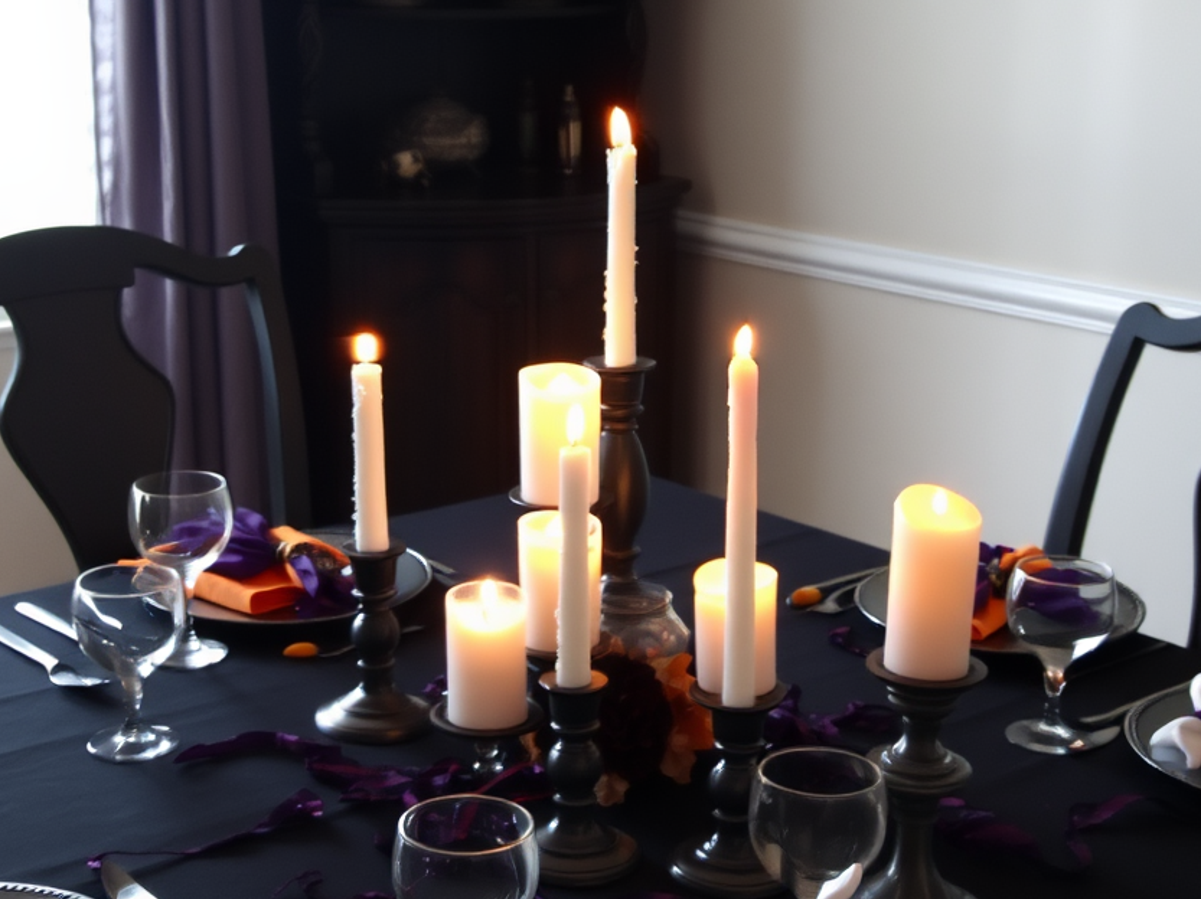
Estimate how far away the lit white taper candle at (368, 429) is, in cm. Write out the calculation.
Opposite edges: (368, 333), (372, 550)
Real size ≈ 16.7 cm
Apparent size = sqrt((372 - 368)^2 + (550 - 333)^2) = 217 px
Focal length ≈ 1880 px
Depth = focal length * real size / apparent size = 1880 * 16.7 / 217 = 144.7 cm
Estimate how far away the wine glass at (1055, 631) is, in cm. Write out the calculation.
Opposite edges: (1060, 555), (1060, 755)
Real size ≈ 15.7 cm
Apparent size = 755 - 555 = 200 px
Depth = focal length * real size / apparent size = 1880 * 15.7 / 200 = 147.6 cm
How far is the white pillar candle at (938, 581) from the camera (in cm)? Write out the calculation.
Opposite edges: (941, 486), (922, 679)
Real size ≈ 12.0 cm
Apparent size = sqrt((941 - 922)^2 + (679 - 486)^2) = 194 px
Depth = focal length * real size / apparent size = 1880 * 12.0 / 194 = 116.3 cm
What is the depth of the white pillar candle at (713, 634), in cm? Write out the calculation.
Opposite edges: (720, 558), (719, 691)
Real size ≈ 9.1 cm
Apparent size = sqrt((720 - 719)^2 + (691 - 558)^2) = 133 px
Depth = focal length * real size / apparent size = 1880 * 9.1 / 133 = 128.6 cm
